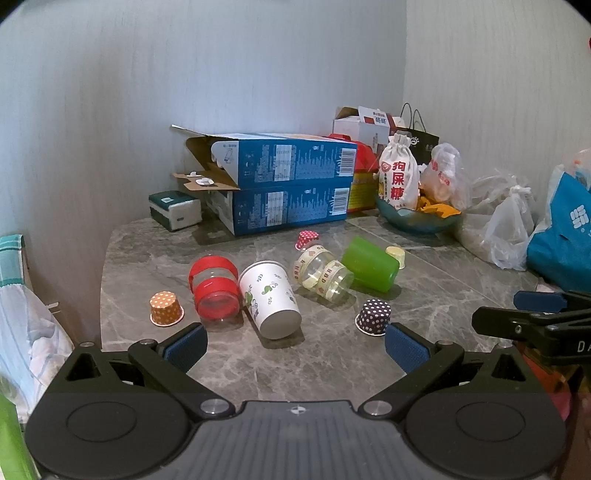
Query: Is the marble table at pixel <424, 280> in excess of 35 inches from the lens?
Result: no
Query: How distant is the marble table at pixel <424, 280> from the spot at pixel <280, 300>, in inches?
Result: 11.7
Query: Judging by depth only, is the spot at pixel <187, 79> nearer to the viewer than the spot at pixel <394, 293>?
Result: no
Query: Is the spot at pixel <275, 102> further back in the scene than the spot at pixel <172, 309>?
Result: yes
